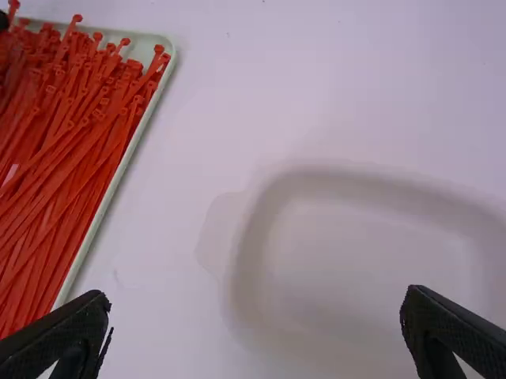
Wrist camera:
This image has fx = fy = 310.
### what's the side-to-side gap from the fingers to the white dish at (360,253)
right by 8.1 cm

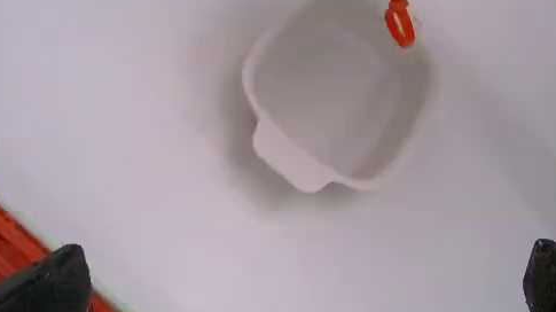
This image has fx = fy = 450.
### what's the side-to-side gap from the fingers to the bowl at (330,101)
right by 2.0 cm

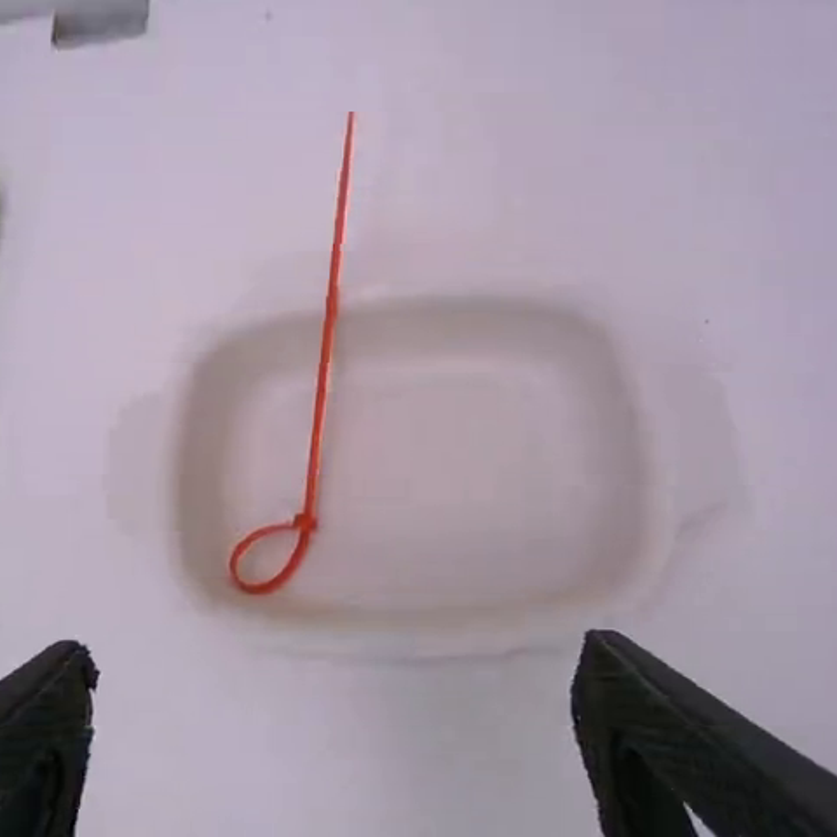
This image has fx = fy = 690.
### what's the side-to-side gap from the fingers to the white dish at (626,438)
right by 11.3 cm

